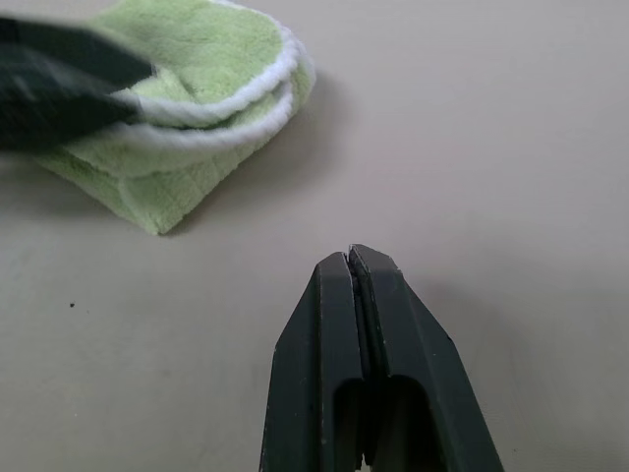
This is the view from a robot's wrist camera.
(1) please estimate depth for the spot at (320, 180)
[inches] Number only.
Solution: 6.5
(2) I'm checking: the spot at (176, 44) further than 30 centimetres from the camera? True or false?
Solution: false
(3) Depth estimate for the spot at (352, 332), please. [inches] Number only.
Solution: 2.5
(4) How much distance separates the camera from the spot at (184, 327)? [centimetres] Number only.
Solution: 13.2
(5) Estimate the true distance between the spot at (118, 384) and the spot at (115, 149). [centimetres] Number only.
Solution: 7.5
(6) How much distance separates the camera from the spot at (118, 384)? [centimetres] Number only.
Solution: 12.2
